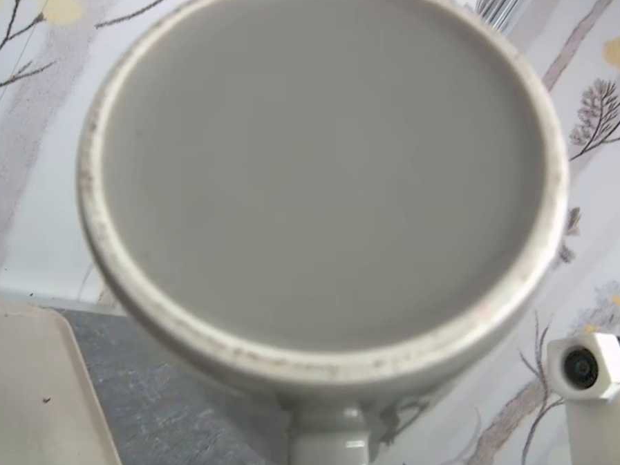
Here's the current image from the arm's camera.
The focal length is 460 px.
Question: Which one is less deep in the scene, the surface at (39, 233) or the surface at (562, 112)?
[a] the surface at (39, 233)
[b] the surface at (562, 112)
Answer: [a] the surface at (39, 233)

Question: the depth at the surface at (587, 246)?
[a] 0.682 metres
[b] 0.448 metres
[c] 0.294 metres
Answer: [a] 0.682 metres

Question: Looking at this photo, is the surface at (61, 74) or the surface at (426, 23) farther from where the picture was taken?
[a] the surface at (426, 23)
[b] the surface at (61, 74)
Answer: [b] the surface at (61, 74)

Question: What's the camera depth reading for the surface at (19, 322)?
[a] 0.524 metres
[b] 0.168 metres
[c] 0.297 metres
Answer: [a] 0.524 metres

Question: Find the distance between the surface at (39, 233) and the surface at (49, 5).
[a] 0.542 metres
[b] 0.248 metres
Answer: [b] 0.248 metres

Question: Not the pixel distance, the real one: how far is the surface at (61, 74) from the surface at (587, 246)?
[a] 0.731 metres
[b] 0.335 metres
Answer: [a] 0.731 metres

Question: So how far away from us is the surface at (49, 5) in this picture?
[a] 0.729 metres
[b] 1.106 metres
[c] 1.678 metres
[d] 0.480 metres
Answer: [d] 0.480 metres

